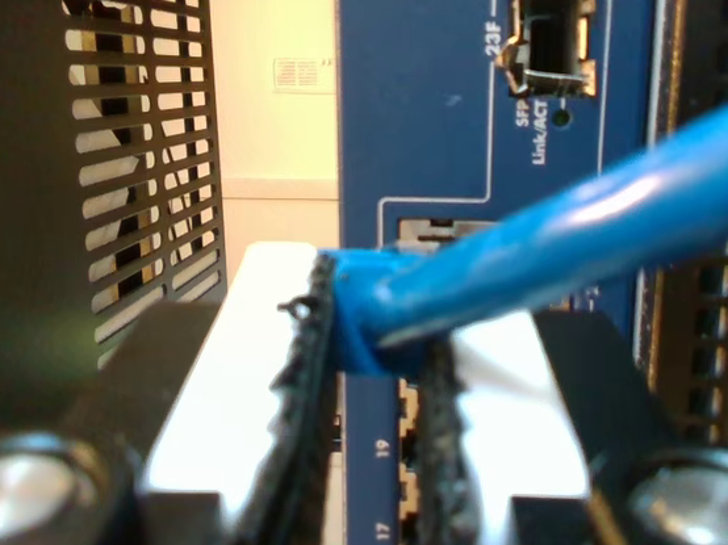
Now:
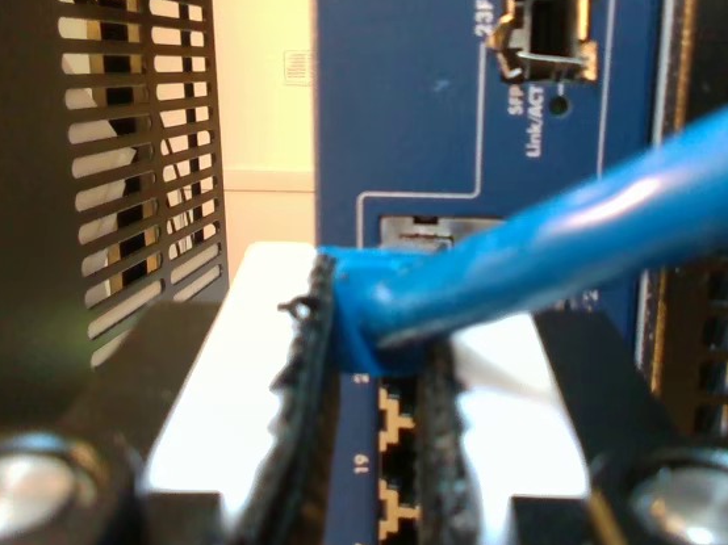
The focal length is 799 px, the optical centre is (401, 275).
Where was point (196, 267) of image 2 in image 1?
[196, 273]
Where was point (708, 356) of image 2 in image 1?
[700, 344]
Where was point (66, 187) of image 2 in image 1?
[74, 195]
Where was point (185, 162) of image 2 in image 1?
[185, 170]
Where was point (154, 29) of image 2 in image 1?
[155, 40]
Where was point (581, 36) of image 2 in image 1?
[581, 55]
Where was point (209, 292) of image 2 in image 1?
[209, 295]
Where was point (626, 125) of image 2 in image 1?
[622, 135]
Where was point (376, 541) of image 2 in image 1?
[396, 521]
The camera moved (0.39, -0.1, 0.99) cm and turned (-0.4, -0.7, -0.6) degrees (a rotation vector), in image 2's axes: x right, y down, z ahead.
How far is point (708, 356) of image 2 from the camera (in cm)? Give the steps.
In image 1: (700, 344)
Lens distortion: small
With the camera's turn undone = (700, 344) rotated by (0.4, 0.7, 0.6) degrees = (710, 342)
Shift in y = 342 - 356 = -14 px
Pixels from centre = 342 - 275 = 67 px
Depth = (focal length · move down - pixels from centre · move ahead) / shift = (799 · (-0.1) - 67 · 0.99) / (-14) = (-79.9 - 66.33) / (-14) = -146.23 / (-14) = 10.4 cm
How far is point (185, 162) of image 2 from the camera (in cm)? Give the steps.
In image 1: (185, 170)
Lens distortion: small
With the camera's turn undone = (185, 170) rotated by (0.4, 0.7, 0.6) degrees = (196, 162)
Shift in x = 196 - 185 = 11 px
Pixels from centre = 196 - 401 = -205 px
Depth = (focal length · move right - pixels from centre · move ahead) / shift = (799 · 0.39 - (-205) · 0.99) / 11 = (311.61 - (-202.95)) / 11 = 514.56 / 11 = 46.8 cm
